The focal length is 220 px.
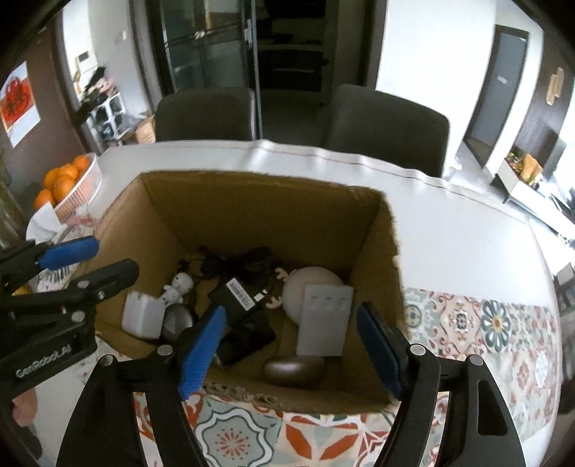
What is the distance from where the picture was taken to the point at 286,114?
2155 millimetres

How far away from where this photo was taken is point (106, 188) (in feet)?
1.379

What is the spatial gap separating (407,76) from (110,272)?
53.48 inches

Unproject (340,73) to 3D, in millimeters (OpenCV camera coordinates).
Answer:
(313, -1096, 1048)

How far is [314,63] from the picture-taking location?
2.175m

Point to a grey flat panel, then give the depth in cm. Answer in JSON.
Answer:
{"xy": [325, 320], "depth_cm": 20.5}

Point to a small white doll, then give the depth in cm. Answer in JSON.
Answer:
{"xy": [178, 286], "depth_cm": 24.2}

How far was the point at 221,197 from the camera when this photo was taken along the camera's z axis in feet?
0.632

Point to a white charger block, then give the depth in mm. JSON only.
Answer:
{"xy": [142, 314], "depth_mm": 173}

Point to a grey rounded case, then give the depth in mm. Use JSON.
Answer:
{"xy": [178, 322], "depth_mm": 206}

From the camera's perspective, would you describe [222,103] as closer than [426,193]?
No

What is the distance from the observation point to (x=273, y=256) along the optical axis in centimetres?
24.8

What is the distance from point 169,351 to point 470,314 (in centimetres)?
37.4

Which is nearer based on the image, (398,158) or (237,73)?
(398,158)

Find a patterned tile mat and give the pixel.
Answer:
(485, 323)

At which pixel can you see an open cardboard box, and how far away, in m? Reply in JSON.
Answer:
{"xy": [252, 201], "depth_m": 0.192}

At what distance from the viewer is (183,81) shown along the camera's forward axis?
1133 millimetres

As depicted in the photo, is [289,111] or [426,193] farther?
[289,111]

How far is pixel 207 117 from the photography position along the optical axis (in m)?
0.503

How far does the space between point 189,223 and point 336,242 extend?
0.164m

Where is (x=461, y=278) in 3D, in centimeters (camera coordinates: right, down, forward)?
(27.9, 5.0, 28.2)

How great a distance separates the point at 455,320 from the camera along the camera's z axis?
0.244m
